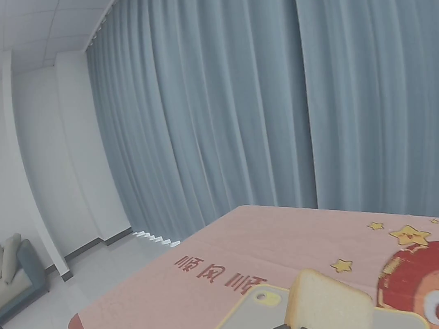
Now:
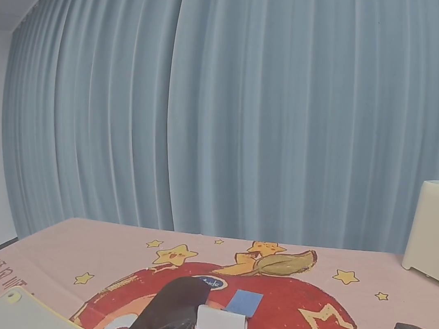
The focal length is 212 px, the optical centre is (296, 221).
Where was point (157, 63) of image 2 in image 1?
[283, 49]
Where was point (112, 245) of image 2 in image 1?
[334, 230]
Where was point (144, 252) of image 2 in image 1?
[378, 234]
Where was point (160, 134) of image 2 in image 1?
[298, 118]
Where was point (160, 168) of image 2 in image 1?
[300, 152]
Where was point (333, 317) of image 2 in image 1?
out of view
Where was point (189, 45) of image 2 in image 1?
[314, 27]
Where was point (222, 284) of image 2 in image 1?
out of view
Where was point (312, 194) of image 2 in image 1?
out of view
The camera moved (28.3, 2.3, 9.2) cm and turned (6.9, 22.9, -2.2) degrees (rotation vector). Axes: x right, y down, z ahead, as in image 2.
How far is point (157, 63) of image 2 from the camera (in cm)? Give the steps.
In image 1: (283, 49)
Lens distortion: too large to triangulate
Depth by eye ~ 73.6 cm
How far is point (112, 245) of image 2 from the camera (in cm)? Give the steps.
In image 1: (334, 230)
Lens distortion: too large to triangulate
Depth by eye ~ 36.0 cm
